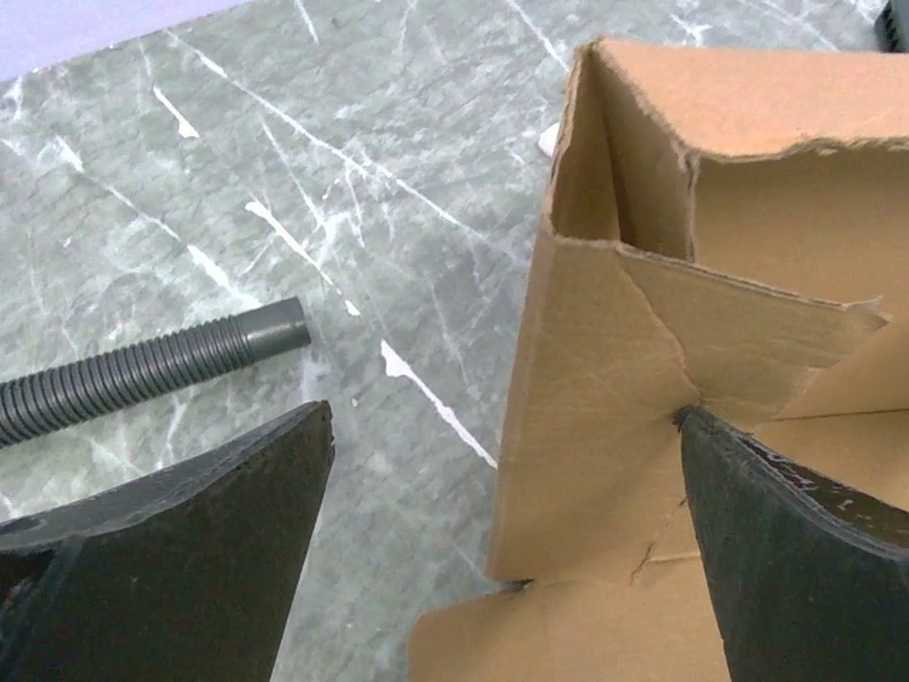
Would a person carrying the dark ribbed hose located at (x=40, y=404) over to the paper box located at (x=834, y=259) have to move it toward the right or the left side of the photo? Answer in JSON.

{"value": "right"}

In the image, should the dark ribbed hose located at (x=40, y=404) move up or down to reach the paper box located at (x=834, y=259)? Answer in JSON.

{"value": "up"}

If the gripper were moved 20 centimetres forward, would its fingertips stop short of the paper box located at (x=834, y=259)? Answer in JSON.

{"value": false}

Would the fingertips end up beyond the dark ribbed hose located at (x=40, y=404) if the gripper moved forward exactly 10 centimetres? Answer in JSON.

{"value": true}

